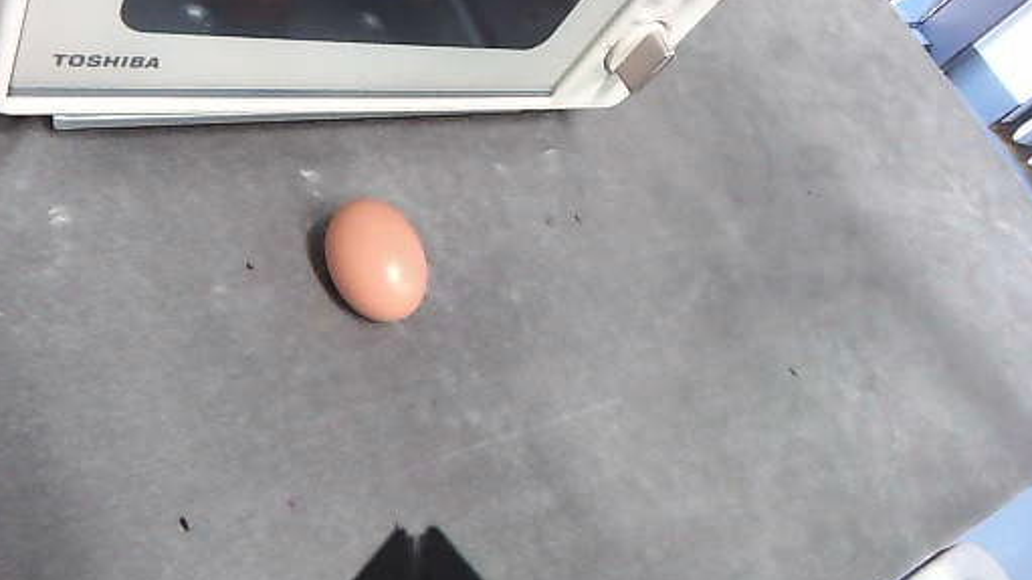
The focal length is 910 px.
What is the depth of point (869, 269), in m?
0.678
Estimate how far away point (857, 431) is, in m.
0.571
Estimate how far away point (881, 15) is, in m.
0.956
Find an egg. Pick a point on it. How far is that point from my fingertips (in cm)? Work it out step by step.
Where the fingertips would meet: pixel (426, 553), depth ≈ 12.3 cm
Egg: pixel (374, 251), depth ≈ 40.8 cm
Forward = object depth − fingertip depth = 40.8 − 12.3 = 28.5 cm
Right of the fingertips ≈ -2.1 cm
Down from the fingertips ≈ -6.6 cm
Total distance = √(forward² + right² + down²) = √(28.5² + (-2.1)² + (-6.6)²) = 29.3 cm
